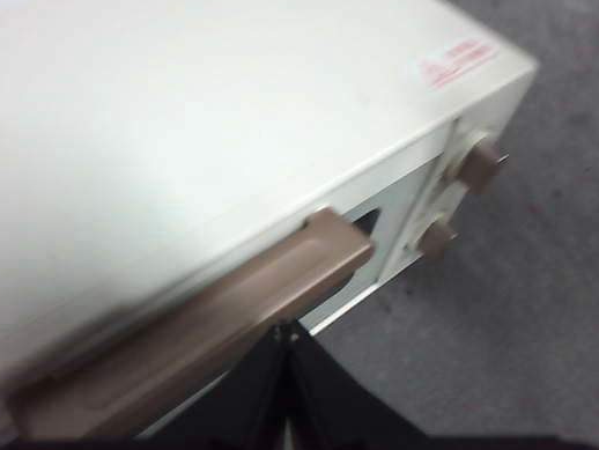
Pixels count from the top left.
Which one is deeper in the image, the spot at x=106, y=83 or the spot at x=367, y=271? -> the spot at x=367, y=271
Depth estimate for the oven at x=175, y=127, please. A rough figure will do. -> about 9 inches
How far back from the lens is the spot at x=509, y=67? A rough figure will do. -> about 11 inches
